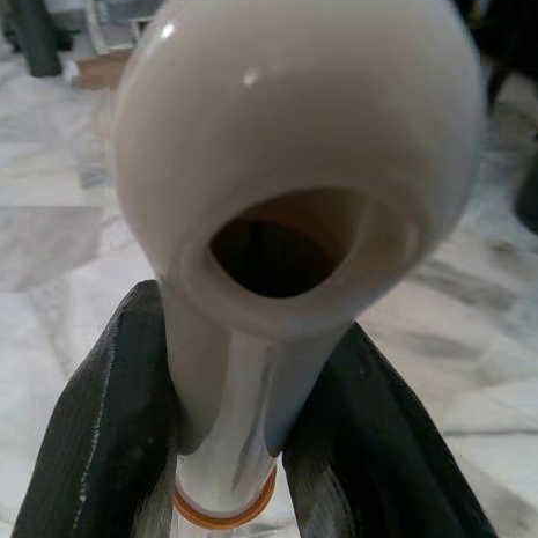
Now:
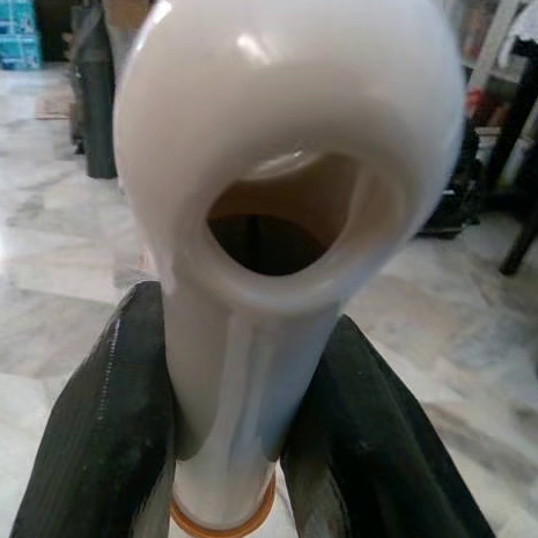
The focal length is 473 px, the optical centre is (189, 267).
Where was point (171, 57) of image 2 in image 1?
moved
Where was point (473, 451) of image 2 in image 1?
[454, 290]
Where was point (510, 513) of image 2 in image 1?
[490, 338]
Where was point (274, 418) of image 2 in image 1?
on the gripper
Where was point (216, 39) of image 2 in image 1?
moved
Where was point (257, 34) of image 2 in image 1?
moved
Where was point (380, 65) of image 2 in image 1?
moved
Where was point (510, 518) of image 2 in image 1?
[490, 343]
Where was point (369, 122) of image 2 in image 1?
moved
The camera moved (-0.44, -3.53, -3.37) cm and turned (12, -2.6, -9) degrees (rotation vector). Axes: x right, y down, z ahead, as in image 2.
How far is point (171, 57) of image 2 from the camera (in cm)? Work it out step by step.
In image 1: it moved, so can't triangulate
Estimated depth ~ 5.5 cm
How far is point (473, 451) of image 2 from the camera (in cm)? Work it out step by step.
In image 1: (454, 290)
Lens distortion: small
Corrected for the turn = (454, 290) rotated by (-12, 2.6, 9) degrees = (480, 440)
Disparity in y = 440 - 451 = -11 px
Pixels from centre = 440 - 267 = 173 px
Depth = (focal length * move down - pixels from centre * move ahead) / disparity = (473 * (-3.53) - 173 * (-3.37)) / (-11) = (-1669.69 - (-583.01)) / (-11) = -1086.68 / (-11) = 98.8 cm
